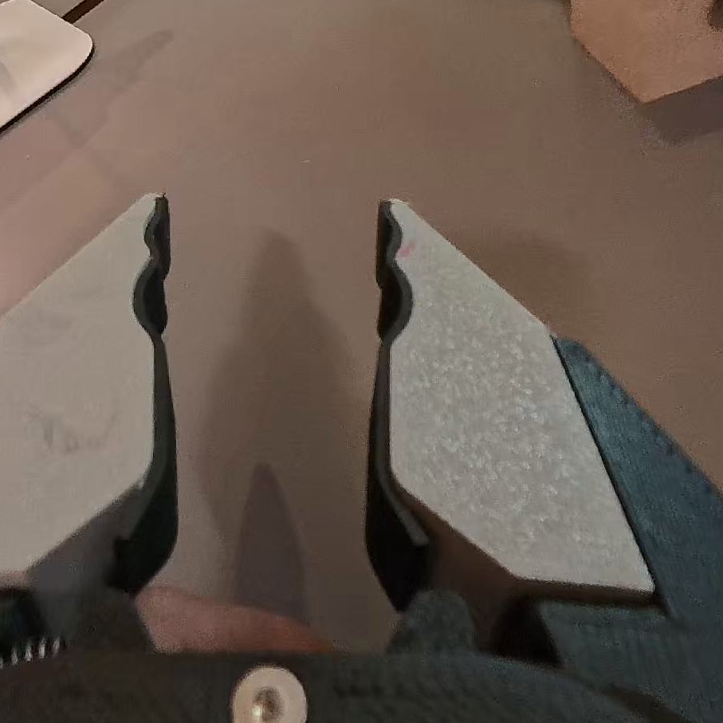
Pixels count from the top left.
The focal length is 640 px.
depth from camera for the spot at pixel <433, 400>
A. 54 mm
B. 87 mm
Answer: B. 87 mm
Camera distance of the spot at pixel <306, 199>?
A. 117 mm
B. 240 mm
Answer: B. 240 mm
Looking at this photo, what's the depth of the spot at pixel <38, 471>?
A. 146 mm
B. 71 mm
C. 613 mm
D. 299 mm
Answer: B. 71 mm
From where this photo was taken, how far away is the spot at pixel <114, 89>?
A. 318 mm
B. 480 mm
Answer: A. 318 mm
